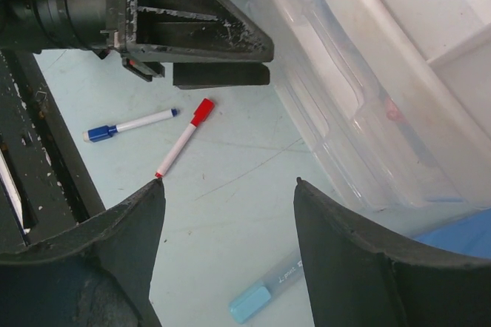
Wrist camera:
Relative to the camera, the red-capped marker seen at (x=206, y=105) sits at a depth of 36.4cm.
To line the gripper up with the red-capped marker seen at (x=206, y=105), it needs to move 2.7cm to the left.
The TCP must translate sideways to align with the blue-capped marker seen at (x=99, y=134), by 15.0cm to the left.
Measured along the approach axis, the fingertips are short of the blue-capped marker seen at (x=99, y=134) by 16.3cm.
